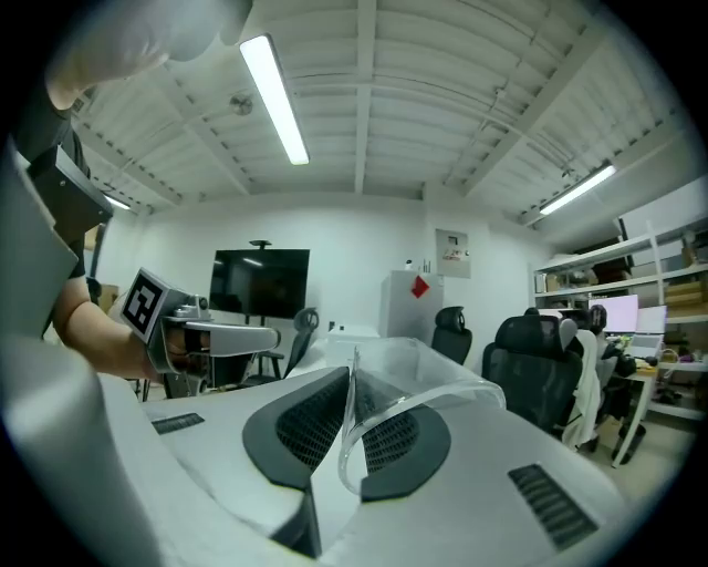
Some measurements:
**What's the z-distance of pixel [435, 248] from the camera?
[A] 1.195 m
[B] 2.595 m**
[B]

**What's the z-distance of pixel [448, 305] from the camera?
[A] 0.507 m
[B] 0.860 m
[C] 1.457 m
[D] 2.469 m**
[D]

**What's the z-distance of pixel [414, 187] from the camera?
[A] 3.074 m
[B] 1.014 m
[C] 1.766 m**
[A]

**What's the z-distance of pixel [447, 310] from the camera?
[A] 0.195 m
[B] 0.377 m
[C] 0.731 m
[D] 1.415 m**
[D]

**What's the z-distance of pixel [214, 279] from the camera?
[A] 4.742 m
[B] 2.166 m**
[B]

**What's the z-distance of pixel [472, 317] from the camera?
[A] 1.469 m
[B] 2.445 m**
[B]

